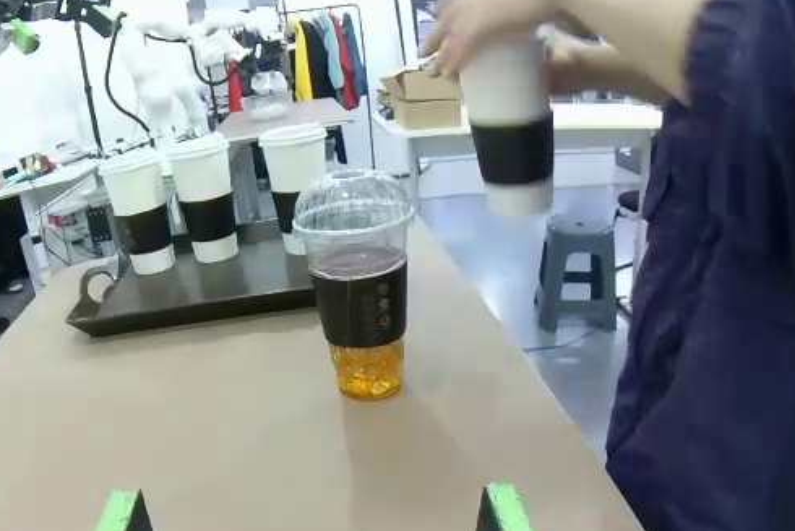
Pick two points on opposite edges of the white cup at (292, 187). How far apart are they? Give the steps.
True span ≈ 17.2 cm
Opposite edges: (292, 125), (292, 254)
Apparent span = 254 − 125 = 129 px
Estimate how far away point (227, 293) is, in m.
0.70
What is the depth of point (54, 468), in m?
0.44
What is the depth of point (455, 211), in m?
3.90
